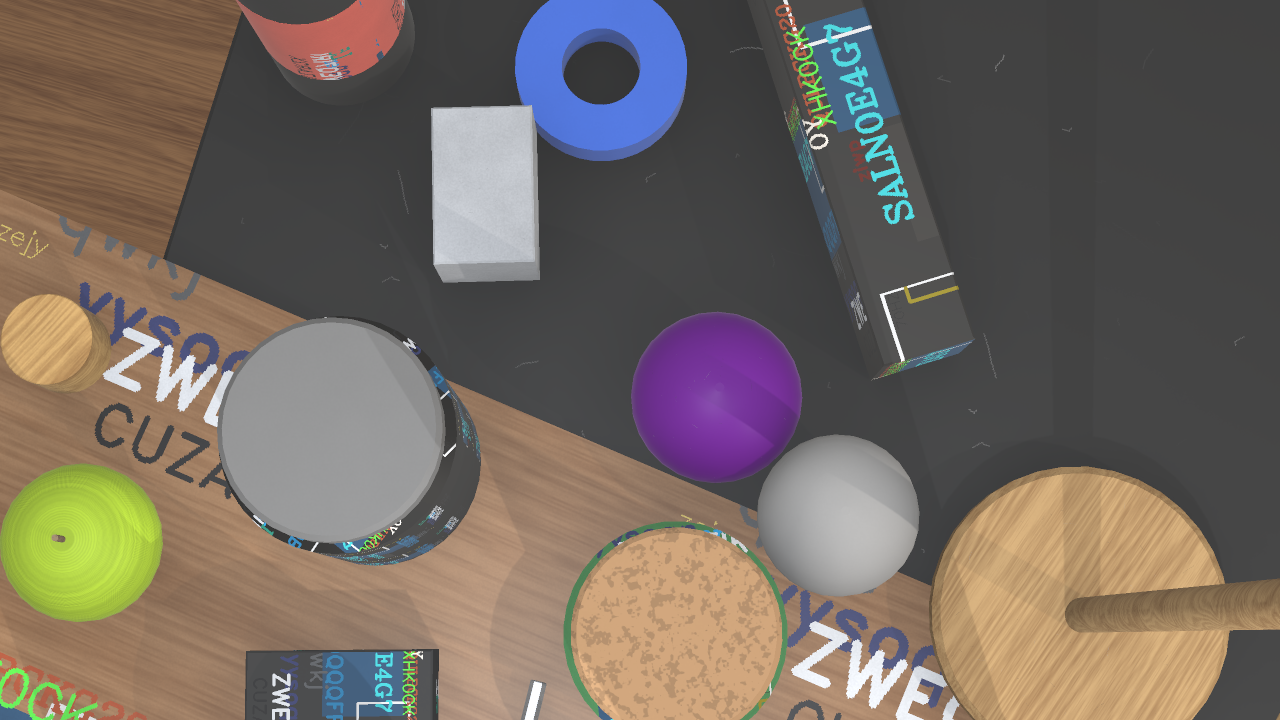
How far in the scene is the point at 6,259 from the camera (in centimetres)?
85.4

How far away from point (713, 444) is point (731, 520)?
6.3cm

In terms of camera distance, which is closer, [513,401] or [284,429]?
[284,429]

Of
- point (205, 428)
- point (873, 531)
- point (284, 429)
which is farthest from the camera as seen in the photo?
point (205, 428)

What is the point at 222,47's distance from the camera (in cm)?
182.3

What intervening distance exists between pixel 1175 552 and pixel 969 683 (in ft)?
0.32

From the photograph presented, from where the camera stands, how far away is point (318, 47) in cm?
78.1

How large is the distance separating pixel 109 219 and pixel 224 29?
0.19 m

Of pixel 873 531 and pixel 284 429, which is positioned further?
pixel 873 531

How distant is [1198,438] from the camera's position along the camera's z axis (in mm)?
848

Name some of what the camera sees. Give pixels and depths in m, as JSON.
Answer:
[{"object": "jar", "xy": [675, 627], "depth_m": 0.715}]

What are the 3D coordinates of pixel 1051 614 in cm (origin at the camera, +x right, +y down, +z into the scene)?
(16.2, 10.0, 82.2)

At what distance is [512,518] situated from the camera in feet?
2.76

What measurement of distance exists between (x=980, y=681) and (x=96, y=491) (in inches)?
13.73

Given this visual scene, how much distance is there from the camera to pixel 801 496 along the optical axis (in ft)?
2.57

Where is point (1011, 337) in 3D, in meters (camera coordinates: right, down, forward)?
(0.152, -0.009, 0.853)

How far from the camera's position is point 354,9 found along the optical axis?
758 mm

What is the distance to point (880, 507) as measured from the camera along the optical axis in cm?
78.2
